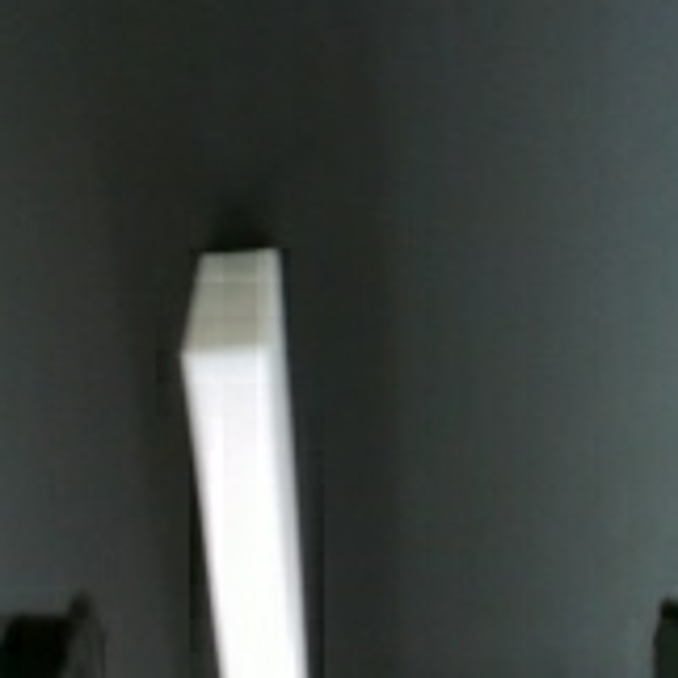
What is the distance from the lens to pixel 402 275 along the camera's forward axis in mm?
192

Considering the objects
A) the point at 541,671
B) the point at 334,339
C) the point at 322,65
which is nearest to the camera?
the point at 322,65

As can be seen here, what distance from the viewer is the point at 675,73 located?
0.175 metres

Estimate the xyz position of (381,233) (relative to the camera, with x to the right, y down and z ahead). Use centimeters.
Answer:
(1.2, -1.7, 18.8)

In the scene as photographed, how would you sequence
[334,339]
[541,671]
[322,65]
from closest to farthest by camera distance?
[322,65], [334,339], [541,671]

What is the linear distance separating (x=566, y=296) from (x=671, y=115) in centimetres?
3.8

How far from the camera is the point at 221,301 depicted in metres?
0.175

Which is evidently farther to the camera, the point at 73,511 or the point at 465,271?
the point at 73,511

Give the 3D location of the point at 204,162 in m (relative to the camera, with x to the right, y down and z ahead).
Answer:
(-0.037, -0.027, 0.182)

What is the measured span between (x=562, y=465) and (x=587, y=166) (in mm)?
56

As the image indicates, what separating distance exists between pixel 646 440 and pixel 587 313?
3.4 cm

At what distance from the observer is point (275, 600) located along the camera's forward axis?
183 millimetres

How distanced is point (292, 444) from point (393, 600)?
0.159 ft

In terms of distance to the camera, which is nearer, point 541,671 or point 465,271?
point 465,271

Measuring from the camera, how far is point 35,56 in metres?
0.173

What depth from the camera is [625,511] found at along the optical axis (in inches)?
8.47

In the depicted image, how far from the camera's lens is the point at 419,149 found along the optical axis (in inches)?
7.11

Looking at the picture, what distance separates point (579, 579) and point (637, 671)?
0.033 metres

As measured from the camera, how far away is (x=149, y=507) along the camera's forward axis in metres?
0.215

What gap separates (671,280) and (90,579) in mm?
189

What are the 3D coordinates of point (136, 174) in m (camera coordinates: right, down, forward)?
(-0.056, -0.026, 0.183)

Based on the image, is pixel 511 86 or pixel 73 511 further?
pixel 73 511

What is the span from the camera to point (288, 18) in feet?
0.559
